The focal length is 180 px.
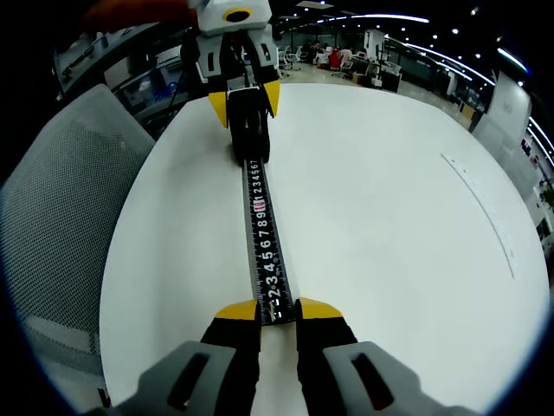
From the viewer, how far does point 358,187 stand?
196 mm

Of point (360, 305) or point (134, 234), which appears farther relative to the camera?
point (134, 234)

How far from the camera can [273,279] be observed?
124 millimetres

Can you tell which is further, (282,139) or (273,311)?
(282,139)

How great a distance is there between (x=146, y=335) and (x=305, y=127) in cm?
35.2

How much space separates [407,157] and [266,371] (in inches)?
13.19

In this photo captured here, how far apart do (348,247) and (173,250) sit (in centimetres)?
16.5

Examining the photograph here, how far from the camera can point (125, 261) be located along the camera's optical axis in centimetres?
14.6

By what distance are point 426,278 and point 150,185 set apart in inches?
14.03

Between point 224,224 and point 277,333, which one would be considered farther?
point 224,224

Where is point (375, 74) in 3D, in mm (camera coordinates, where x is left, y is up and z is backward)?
(-2300, 3332, -2964)

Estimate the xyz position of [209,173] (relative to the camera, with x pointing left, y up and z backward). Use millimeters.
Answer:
(89, 52, -219)

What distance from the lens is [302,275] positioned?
0.14 metres

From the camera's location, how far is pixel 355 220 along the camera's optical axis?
0.17 metres

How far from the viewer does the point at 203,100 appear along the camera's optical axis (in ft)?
1.47

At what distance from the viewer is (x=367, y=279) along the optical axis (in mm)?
133

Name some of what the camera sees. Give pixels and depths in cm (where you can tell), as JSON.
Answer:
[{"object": "white ruler-like strip", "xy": [485, 213]}, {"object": "black tape measure case", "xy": [249, 132], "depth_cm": 18.6}]

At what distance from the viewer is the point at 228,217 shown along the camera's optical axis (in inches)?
6.96
